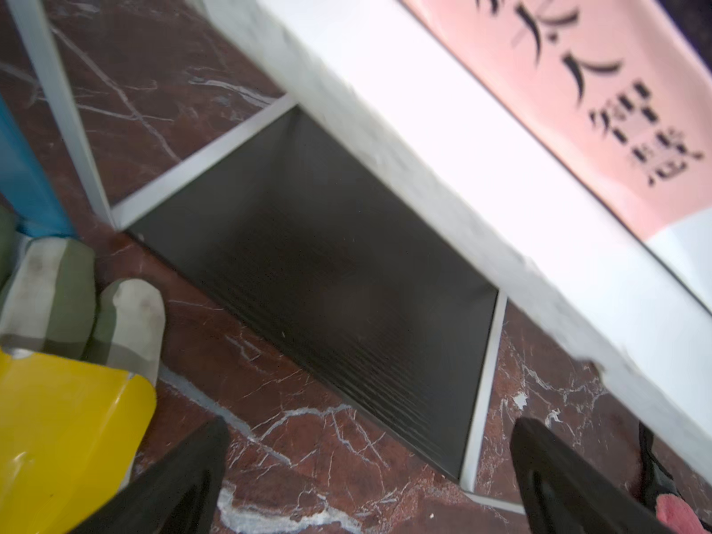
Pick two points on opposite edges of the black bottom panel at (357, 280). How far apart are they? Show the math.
Actual size ≈ 28.7 cm
Edges: (209, 167), (481, 376)
Apparent size = √((481 − 209)² + (376 − 167)²) = 343 px
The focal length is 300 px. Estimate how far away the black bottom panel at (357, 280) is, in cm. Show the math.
Distance from the camera = focal length × actual size ÷ apparent size = 300 × 28.7 ÷ 343 = 25.1 cm
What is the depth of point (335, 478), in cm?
19.2
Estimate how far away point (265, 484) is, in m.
0.173
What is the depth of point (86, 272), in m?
0.151
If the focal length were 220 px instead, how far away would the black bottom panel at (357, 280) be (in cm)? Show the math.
Distance from the camera = focal length × actual size ÷ apparent size = 220 × 28.7 ÷ 343 = 18.4 cm
